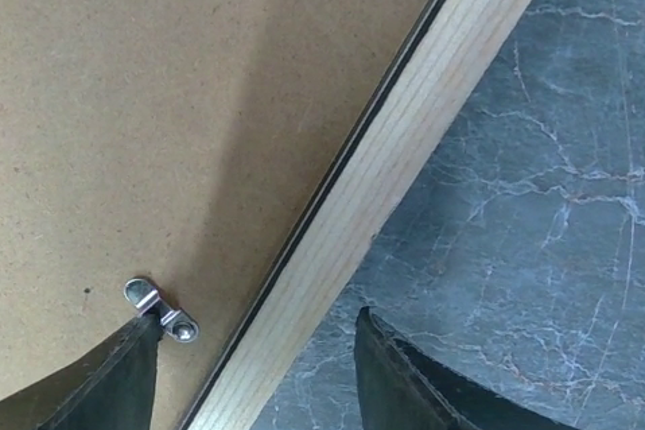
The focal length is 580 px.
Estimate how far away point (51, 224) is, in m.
0.145
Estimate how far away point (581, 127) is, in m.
0.140
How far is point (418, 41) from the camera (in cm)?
11.7
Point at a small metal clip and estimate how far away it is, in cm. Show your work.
Location: (143, 293)
Edge pixels: (127, 282), (192, 340)
Apparent size = sqrt((192 - 127)^2 + (340 - 282)^2) = 87 px
Actual size: about 2.3 cm
Depth = focal length * actual size / apparent size = 580 * 2.3 / 87 = 15.3 cm
